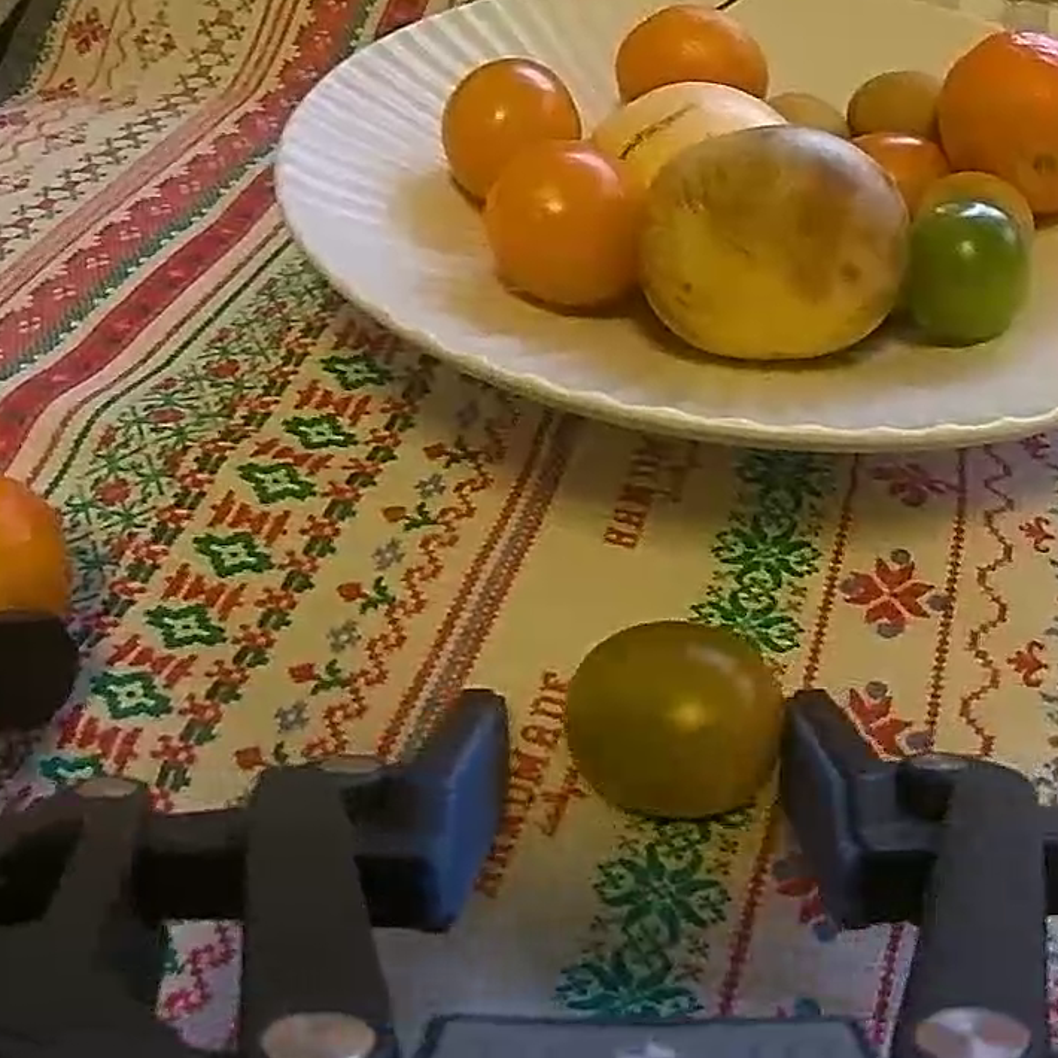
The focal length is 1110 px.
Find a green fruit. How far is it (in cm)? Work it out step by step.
Pixel: (675, 716)
Opposite edges: (674, 620), (674, 820)
Size in the image = 820 - 620 = 200 px
Actual size ≈ 2.9 cm
Distance = focal length * actual size / size in the image = 1110 * 2.9 / 200 = 16.1 cm
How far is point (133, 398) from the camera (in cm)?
22.4
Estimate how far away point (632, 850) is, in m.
0.16
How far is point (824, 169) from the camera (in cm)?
18.4
